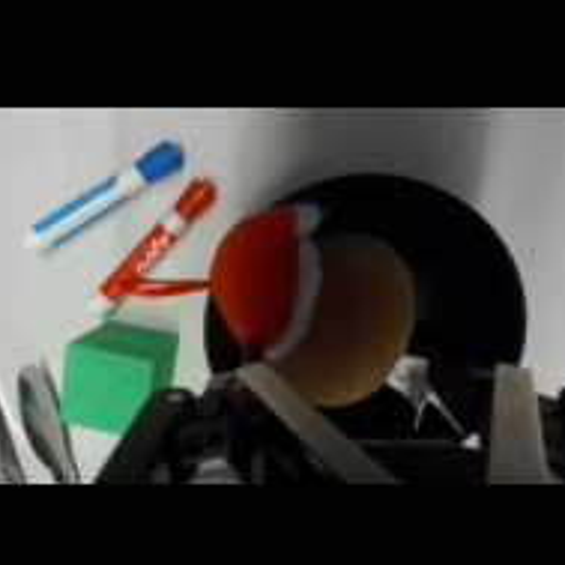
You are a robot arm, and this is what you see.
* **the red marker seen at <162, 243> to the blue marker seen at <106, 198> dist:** 2 in
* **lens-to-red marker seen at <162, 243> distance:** 10 in
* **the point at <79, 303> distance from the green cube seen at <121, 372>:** 3 in
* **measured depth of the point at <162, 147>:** 9 in
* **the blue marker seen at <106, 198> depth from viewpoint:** 9 in
